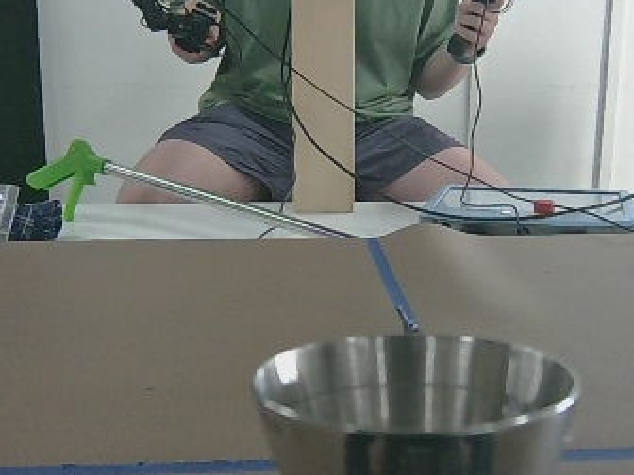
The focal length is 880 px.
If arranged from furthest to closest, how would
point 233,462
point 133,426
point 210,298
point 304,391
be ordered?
point 210,298 > point 133,426 > point 233,462 > point 304,391

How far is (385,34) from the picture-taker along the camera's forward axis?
174.8cm

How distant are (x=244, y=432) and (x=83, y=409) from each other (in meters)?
0.082

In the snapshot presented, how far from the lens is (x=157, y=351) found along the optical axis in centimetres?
49.4

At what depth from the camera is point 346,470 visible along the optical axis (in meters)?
0.136

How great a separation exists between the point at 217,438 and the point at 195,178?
1149 mm

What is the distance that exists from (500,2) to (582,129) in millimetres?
1388

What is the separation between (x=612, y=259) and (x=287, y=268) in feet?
0.836

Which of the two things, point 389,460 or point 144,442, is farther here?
point 144,442

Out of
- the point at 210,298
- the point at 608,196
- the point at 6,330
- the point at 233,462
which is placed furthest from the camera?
the point at 608,196

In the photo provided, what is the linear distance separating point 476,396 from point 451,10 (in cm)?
170.7

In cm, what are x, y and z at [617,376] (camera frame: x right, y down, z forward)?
(15.7, 7.2, 45.3)

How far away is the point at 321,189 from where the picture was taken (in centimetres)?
134.7

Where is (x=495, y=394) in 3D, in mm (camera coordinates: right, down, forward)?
(36, 32, 177)

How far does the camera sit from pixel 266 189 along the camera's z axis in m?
1.601

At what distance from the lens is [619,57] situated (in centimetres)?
267.3

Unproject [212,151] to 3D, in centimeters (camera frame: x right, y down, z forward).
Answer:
(-18.4, -15.1, 155.4)

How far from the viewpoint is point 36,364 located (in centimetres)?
47.7

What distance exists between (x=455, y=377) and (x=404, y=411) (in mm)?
13

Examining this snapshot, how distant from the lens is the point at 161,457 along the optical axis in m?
0.372

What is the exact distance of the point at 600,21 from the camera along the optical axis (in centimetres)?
264.9

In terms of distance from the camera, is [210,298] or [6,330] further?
[210,298]

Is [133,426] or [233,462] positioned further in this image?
[133,426]
